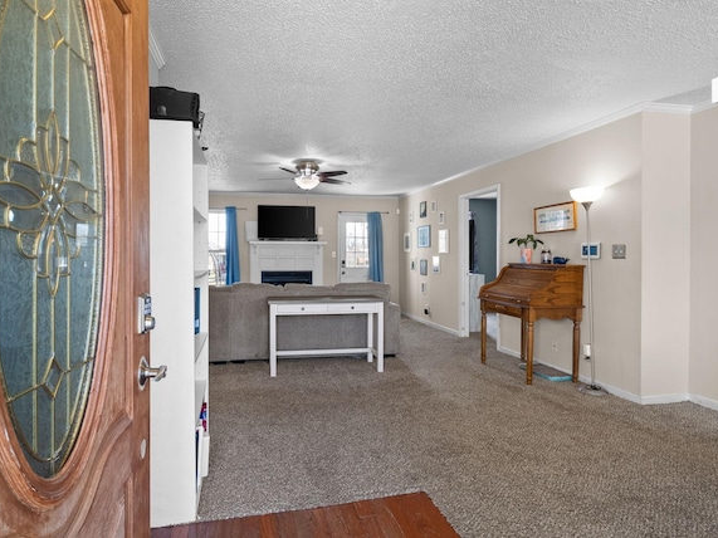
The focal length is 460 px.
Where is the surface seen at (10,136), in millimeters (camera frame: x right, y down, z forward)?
(-402, -153, 526)

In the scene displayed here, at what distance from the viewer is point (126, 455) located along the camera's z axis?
90 cm

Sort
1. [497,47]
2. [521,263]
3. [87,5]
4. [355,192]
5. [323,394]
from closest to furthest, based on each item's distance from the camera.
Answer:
1. [87,5]
2. [497,47]
3. [323,394]
4. [521,263]
5. [355,192]

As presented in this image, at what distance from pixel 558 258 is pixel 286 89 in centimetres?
299

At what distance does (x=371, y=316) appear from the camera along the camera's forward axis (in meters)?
4.85

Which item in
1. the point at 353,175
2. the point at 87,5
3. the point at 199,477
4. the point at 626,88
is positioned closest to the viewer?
the point at 87,5

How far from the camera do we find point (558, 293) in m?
4.20

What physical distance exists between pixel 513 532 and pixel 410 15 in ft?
7.88

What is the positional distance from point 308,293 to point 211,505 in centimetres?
316

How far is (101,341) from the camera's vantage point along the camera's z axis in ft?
2.60

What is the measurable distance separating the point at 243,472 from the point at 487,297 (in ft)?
10.4

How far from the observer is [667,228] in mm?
3745

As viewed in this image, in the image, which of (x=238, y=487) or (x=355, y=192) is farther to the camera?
(x=355, y=192)

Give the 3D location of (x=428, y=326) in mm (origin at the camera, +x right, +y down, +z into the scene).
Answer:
(1133, 940, 7627)

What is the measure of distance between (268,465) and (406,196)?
6716mm

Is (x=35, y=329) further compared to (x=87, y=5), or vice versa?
(x=87, y=5)

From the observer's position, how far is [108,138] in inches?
32.0

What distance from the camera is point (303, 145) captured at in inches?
192

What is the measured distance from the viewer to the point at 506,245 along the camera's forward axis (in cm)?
548

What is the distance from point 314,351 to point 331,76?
2815 millimetres

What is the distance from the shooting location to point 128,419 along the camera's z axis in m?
0.91

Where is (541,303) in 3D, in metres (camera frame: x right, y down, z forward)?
(1.61, 0.31, 4.13)

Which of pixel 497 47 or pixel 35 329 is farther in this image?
pixel 497 47
